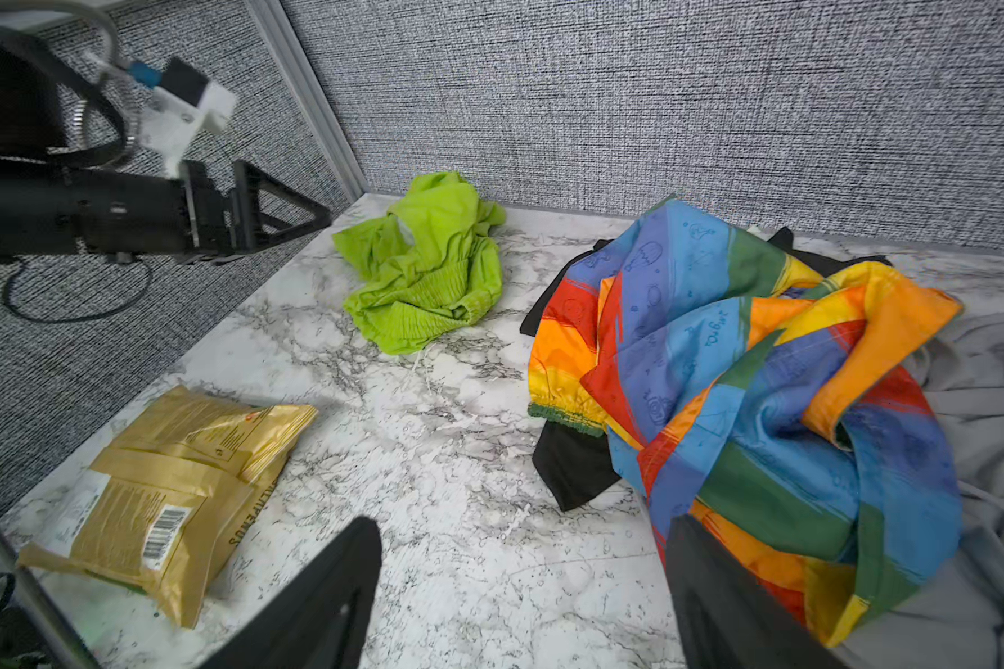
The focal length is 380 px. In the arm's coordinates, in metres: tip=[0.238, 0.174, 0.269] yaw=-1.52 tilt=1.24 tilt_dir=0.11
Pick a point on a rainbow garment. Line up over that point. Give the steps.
Rainbow garment: pixel (710, 355)
Going straight down, the gripper lands at: (583, 651)
Gap right in the image ≈ 0.120 m
Gap up in the image ≈ 0.149 m
Image right, in the arm's axes = (cos(yaw), sin(yaw)) = (cos(-1.52), sin(-1.52)) = (0.051, -0.999)
Image up, in the arm's axes = (-sin(yaw), cos(yaw)) = (0.999, 0.051)
Move = gap right · image right + gap up · image up = 0.120 · (0.051, -0.999) + 0.149 · (0.999, 0.051) = (0.155, -0.112) m
Target = tip + move = (0.238, 0.174) + (0.155, -0.112) = (0.393, 0.062) m
Length of the move = √(0.155² + (-0.112)²) = 0.191 m
Lined up to begin with (within 0.02 m)? 0.191 ≥ 0.02, so no
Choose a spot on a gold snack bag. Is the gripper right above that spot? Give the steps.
Gold snack bag: pixel (152, 521)
Going straight down, the gripper lands at: (583, 651)
Gap right in the image ≈ -0.363 m
Gap up in the image ≈ 0.088 m
Image right, in the arm's axes = (cos(yaw), sin(yaw)) = (cos(-1.52), sin(-1.52)) = (0.051, -0.999)
Image up, in the arm's axes = (-sin(yaw), cos(yaw)) = (0.999, 0.051)
Move = gap right · image right + gap up · image up = -0.363 · (0.051, -0.999) + 0.088 · (0.999, 0.051) = (0.069, 0.367) m
Target = tip + move = (0.238, 0.174) + (0.069, 0.367) = (0.307, 0.541) m
Length of the move = √(0.069² + 0.367²) = 0.373 m
Lined up (within 0.02 m)? 0.373 ≥ 0.02, so no
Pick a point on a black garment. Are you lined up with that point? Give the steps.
Black garment: pixel (571, 457)
Going straight down, the gripper lands at: (583, 651)
Gap right in the image ≈ 0.005 m (measured in the arm's xy plane; from this camera angle, the point appears left of the landing spot)
Gap up in the image ≈ 0.137 m
Image right, in the arm's axes = (cos(yaw), sin(yaw)) = (cos(-1.52), sin(-1.52)) = (0.051, -0.999)
Image up, in the arm's axes = (-sin(yaw), cos(yaw)) = (0.999, 0.051)
Move = gap right · image right + gap up · image up = 0.005 · (0.051, -0.999) + 0.137 · (0.999, 0.051) = (0.137, 0.002) m
Target = tip + move = (0.238, 0.174) + (0.137, 0.002) = (0.375, 0.176) m
Length of the move = √(0.137² + 0.002²) = 0.137 m
Lined up (within 0.02 m)? 0.137 ≥ 0.02, so no
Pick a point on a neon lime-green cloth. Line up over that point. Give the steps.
Neon lime-green cloth: pixel (433, 286)
Going straight down, the gripper lands at: (583, 651)
Gap right in the image ≈ -0.150 m
Gap up in the image ≈ 0.349 m
Image right, in the arm's axes = (cos(yaw), sin(yaw)) = (cos(-1.52), sin(-1.52)) = (0.051, -0.999)
Image up, in the arm's axes = (-sin(yaw), cos(yaw)) = (0.999, 0.051)
Move = gap right · image right + gap up · image up = -0.150 · (0.051, -0.999) + 0.349 · (0.999, 0.051) = (0.341, 0.168) m
Target = tip + move = (0.238, 0.174) + (0.341, 0.168) = (0.579, 0.342) m
Length of the move = √(0.341² + 0.168²) = 0.380 m
Lined up to begin with (within 0.02 m)? 0.380 ≥ 0.02, so no
